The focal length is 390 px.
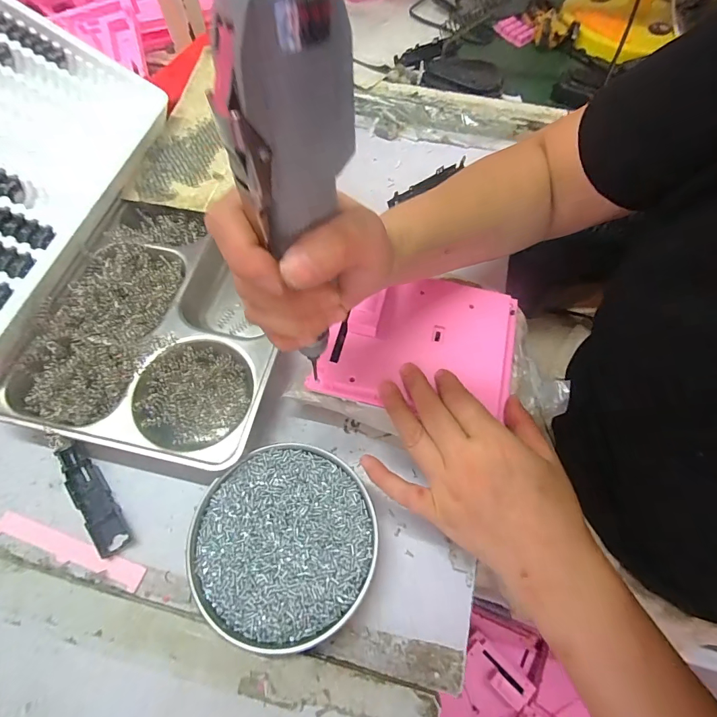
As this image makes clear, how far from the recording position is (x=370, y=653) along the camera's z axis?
0.905 ft

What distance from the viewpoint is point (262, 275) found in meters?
0.177

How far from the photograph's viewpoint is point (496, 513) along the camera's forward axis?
23.6cm

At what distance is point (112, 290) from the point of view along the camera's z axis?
0.361 meters

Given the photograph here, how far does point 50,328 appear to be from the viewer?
339 mm

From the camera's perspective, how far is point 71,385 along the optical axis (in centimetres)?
31.9

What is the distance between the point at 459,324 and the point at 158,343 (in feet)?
0.867

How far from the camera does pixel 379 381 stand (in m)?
0.309

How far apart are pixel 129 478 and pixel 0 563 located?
0.322 feet

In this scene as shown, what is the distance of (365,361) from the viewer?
1.034 feet

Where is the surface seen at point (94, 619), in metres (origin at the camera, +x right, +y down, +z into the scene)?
(-0.186, 0.184, 0.273)

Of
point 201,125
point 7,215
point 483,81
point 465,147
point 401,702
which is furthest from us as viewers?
point 483,81

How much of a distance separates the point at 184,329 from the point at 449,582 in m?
0.306

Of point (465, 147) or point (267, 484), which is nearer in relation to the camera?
point (267, 484)

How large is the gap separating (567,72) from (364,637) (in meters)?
0.738

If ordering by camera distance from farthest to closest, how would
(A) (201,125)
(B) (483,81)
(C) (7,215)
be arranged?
(B) (483,81) > (A) (201,125) > (C) (7,215)

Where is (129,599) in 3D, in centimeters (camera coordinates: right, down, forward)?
(-16.6, 17.4, 28.0)

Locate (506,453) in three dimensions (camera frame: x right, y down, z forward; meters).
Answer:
(0.093, 0.060, 0.244)

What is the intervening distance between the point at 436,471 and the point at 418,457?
0.60 inches

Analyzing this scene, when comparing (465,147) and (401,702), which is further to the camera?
(465,147)

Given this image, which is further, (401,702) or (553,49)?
(553,49)

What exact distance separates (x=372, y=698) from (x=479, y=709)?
0.550m

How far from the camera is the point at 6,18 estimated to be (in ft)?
1.280
